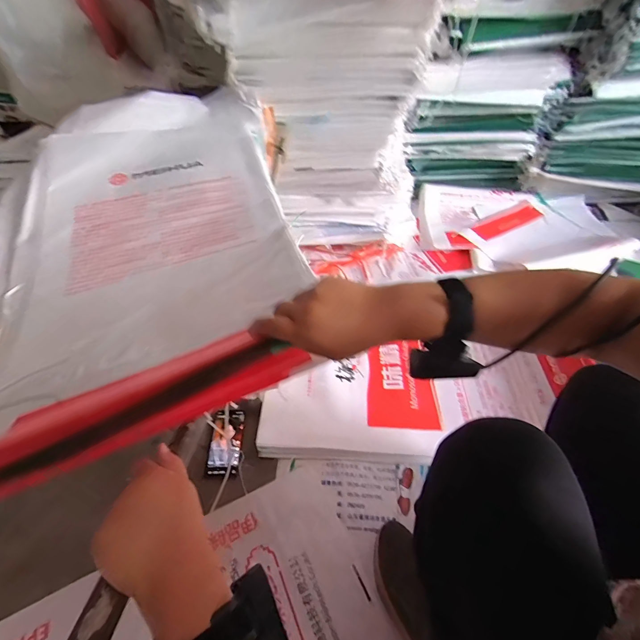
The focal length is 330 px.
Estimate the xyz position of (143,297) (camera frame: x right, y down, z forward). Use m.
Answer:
(-0.324, -0.041, 0.609)

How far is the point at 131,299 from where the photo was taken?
609 mm

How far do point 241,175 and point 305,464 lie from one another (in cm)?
72.0

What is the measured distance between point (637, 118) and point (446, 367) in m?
1.726

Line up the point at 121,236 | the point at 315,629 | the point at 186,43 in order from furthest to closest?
the point at 186,43 > the point at 121,236 > the point at 315,629

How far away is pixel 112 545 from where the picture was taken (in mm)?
295

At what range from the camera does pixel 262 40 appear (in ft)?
3.119

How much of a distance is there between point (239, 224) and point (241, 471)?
0.556 m

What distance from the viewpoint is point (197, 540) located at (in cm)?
31.8

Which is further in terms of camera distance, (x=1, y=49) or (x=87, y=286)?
(x=1, y=49)

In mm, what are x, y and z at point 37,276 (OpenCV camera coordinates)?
(-561, -85, 659)

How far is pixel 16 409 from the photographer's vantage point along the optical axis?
0.448 metres

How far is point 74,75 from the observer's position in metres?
1.906

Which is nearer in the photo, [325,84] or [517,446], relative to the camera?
[517,446]

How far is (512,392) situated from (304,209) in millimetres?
903

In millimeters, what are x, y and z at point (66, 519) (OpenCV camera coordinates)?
(-543, 427, 710)

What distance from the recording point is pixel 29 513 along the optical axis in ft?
2.315

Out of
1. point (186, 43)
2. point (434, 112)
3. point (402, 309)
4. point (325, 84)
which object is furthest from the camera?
point (186, 43)

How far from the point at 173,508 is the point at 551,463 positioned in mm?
385

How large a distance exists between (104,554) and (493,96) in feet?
5.752

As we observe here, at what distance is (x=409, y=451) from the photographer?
803mm

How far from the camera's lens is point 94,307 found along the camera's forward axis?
59.8 centimetres

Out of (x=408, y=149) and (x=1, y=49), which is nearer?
(x=408, y=149)
